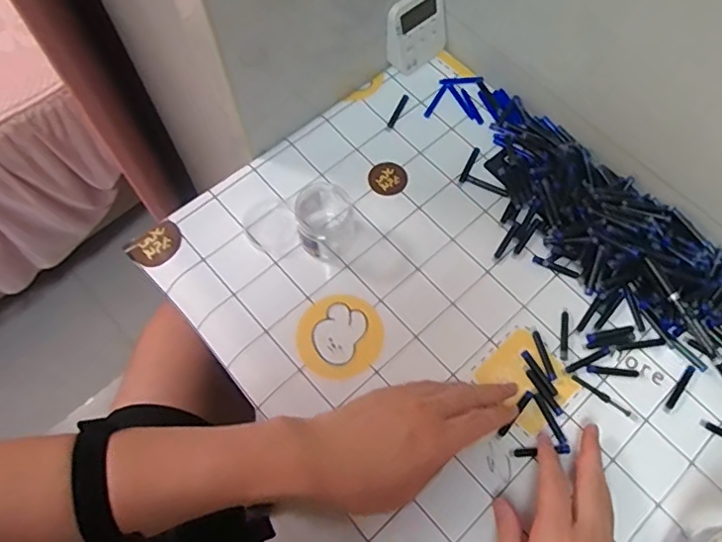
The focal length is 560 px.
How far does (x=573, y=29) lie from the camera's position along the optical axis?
0.548 m

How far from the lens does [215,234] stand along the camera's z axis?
551 millimetres

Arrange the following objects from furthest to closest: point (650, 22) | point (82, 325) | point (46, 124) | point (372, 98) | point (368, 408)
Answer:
point (82, 325) → point (46, 124) → point (372, 98) → point (650, 22) → point (368, 408)

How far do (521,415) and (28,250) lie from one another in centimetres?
95.9

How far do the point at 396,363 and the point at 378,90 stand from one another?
0.312 m

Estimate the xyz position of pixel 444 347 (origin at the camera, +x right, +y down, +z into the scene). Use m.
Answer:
(0.078, 0.070, 0.512)

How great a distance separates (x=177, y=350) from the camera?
678mm

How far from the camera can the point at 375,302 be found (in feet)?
1.736

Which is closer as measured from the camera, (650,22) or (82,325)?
(650,22)

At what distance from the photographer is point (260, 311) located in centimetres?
52.4

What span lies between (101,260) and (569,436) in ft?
3.871

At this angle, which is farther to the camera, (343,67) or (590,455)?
(343,67)

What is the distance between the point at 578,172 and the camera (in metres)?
0.571

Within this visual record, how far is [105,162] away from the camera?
3.443ft

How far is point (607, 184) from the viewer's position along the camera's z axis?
56.5cm

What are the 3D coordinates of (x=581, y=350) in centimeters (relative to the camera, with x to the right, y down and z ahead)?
(20.4, 7.4, 50.7)

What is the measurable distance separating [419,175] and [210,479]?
0.359m

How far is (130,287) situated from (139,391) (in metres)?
0.804

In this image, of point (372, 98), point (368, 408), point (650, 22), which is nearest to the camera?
point (368, 408)

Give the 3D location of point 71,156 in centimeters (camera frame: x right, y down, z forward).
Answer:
(-48.9, -19.5, 99.8)

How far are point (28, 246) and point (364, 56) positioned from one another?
764 mm

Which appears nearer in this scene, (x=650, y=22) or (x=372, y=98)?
(x=650, y=22)

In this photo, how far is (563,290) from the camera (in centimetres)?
53.4
